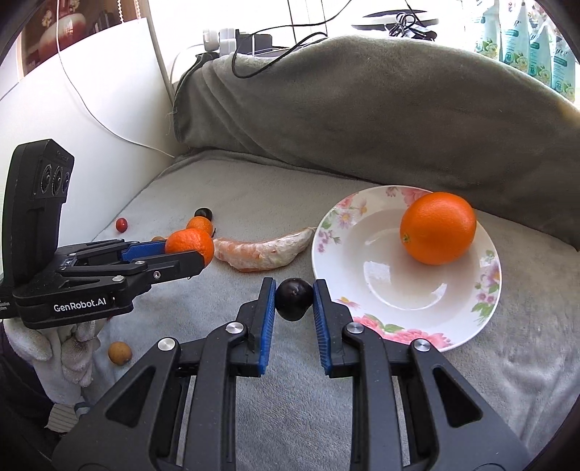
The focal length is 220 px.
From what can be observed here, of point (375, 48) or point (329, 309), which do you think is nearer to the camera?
point (329, 309)

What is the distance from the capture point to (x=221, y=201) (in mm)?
316

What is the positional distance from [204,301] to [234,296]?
32 millimetres

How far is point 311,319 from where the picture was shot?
0.567ft

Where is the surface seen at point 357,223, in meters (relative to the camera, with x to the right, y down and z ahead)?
(0.066, -0.006, 0.217)

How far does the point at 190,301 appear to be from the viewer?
200mm

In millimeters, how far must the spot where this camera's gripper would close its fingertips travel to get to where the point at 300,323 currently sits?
59

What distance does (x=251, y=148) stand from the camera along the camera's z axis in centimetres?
37.8

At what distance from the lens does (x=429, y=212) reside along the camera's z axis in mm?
155

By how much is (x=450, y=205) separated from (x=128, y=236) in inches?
16.90

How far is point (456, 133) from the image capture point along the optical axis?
0.18m

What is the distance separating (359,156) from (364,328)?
24.3 centimetres

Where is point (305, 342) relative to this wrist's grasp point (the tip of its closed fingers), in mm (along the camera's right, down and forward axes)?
(10, 53, 29)

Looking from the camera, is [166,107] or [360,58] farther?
[166,107]

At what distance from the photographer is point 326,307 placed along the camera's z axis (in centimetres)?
9.4

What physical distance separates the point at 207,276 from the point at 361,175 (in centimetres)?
23.3

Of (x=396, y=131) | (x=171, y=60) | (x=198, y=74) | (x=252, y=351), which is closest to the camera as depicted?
(x=252, y=351)

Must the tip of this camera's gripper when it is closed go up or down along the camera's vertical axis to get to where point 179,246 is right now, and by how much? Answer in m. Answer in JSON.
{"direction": "up", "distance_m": 0.024}

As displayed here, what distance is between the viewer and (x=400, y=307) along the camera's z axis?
15.9 centimetres

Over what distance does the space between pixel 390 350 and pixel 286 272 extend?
0.15 metres

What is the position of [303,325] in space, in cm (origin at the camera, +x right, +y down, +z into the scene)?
(1.0, 7.8, 17.0)

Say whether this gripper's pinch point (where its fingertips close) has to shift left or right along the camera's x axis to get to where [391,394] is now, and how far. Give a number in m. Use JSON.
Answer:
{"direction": "right", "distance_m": 0.027}

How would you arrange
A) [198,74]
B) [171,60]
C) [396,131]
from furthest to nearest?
[171,60], [198,74], [396,131]

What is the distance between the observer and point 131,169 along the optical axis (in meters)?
0.38

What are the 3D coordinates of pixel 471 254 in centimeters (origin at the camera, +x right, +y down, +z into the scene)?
(17.3, 2.4, 16.1)

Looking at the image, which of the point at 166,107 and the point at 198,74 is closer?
the point at 198,74

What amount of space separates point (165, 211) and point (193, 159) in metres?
0.16
